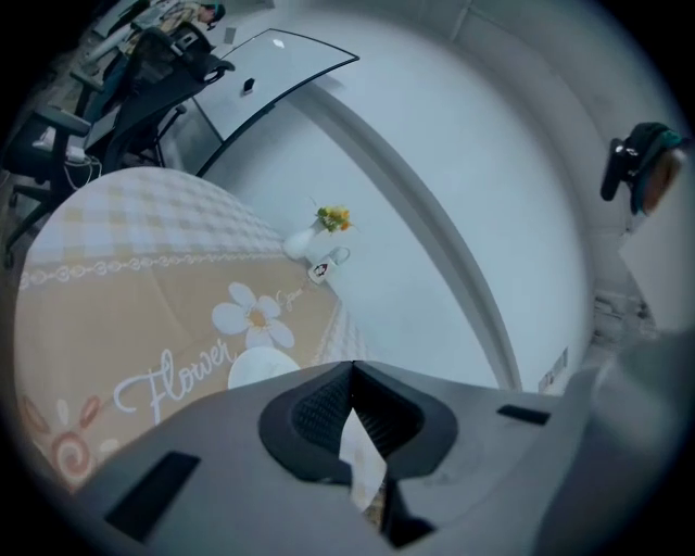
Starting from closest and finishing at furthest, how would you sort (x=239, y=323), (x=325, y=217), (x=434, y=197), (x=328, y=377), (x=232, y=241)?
(x=328, y=377)
(x=239, y=323)
(x=232, y=241)
(x=325, y=217)
(x=434, y=197)

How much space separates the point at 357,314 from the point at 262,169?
1.104 meters

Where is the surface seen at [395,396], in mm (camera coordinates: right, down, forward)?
(22, 56, 66)

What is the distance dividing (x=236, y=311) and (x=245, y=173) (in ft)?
3.690

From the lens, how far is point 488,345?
873 mm

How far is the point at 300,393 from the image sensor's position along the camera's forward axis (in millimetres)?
65

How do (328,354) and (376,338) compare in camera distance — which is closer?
(328,354)

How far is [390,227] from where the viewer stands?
2.804 ft

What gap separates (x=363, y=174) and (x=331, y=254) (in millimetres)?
529

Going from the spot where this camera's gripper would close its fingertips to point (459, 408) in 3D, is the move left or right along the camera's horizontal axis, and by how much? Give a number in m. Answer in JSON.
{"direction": "right", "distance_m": 0.035}

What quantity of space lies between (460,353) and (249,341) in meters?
1.182

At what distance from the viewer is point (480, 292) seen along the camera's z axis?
79.7 centimetres

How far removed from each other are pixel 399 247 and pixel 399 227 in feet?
0.354

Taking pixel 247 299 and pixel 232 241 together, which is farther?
pixel 232 241

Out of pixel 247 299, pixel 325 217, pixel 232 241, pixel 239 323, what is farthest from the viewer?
pixel 325 217

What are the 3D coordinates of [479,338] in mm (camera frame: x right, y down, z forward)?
(859, 391, 872)

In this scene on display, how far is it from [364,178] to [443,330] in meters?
1.010

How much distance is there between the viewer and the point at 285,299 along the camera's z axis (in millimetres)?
418

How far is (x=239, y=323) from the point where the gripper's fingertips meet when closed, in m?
0.234

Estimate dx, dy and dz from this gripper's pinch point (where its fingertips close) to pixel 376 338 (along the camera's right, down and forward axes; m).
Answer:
(0.154, 0.295, 0.809)

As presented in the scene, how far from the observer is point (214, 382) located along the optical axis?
0.492 ft

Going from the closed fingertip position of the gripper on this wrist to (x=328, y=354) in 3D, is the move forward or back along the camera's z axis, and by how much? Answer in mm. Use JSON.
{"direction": "forward", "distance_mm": 296}

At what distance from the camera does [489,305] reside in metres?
0.781

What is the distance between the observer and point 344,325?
2.220ft

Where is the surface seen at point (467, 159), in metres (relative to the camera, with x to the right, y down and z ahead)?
(0.653, -0.660, 0.661)

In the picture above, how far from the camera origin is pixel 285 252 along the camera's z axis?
645mm

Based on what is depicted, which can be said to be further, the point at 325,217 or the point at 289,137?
the point at 289,137
